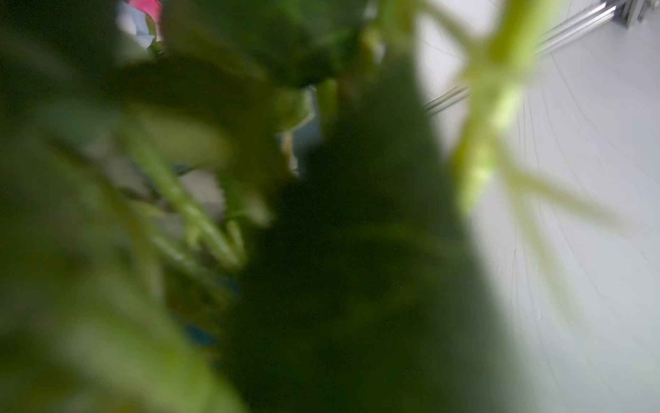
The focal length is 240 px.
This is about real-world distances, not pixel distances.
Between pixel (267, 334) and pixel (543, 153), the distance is 0.716 m.
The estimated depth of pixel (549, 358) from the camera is 0.518 m.
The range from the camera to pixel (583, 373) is 0.484 m.
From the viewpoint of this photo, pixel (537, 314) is 0.537 m away.
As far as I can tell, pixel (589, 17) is 0.505 m from the camera.
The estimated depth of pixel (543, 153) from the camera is 0.553 m.
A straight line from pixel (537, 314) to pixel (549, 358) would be 0.084 m long.
